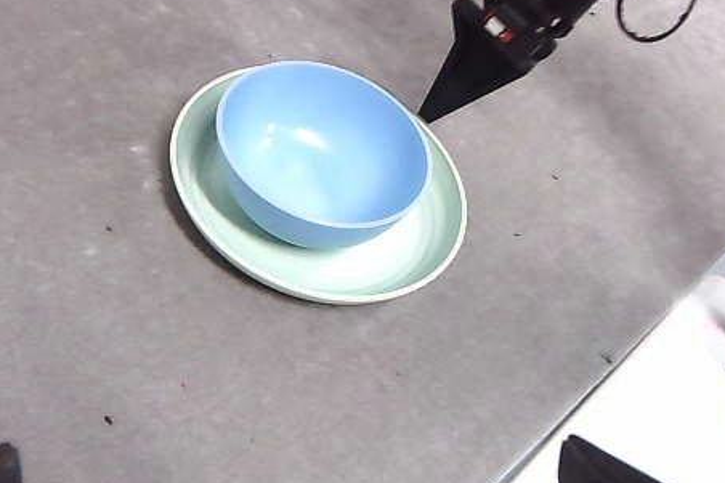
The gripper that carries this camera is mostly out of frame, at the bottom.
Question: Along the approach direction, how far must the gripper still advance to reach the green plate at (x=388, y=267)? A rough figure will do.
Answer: 344 millimetres.

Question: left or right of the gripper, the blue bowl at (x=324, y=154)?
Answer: Right.

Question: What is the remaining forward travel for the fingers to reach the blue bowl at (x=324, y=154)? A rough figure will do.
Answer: 395 millimetres.

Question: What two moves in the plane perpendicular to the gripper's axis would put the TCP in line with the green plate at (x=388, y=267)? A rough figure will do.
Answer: Right 62 millimetres, down 84 millimetres.

